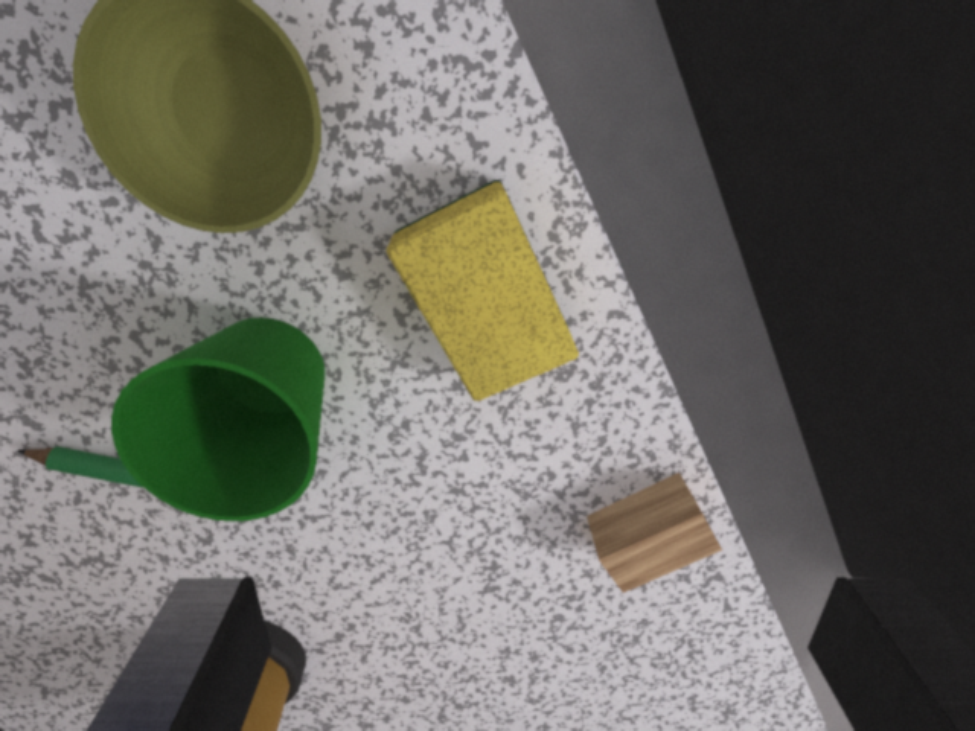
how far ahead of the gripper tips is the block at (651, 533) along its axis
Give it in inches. Depth-wise, along the approach, the block at (651, 533) lies in front of the fingers by 7.3 in.
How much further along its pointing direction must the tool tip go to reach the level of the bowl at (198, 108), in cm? Moving straight along its axis, the tool tip reaches the level of the bowl at (198, 108) after 21.1 cm.
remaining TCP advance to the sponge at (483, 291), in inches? The fingertips would draw level with the sponge at (483, 291) after a forward move of 7.4 in.
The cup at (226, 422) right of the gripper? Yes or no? no
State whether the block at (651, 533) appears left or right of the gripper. In the photo, the block at (651, 533) is found to the right of the gripper.
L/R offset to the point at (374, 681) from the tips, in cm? Measured sideways from the fingers, the position of the point at (374, 681) is 9.9 cm to the left.
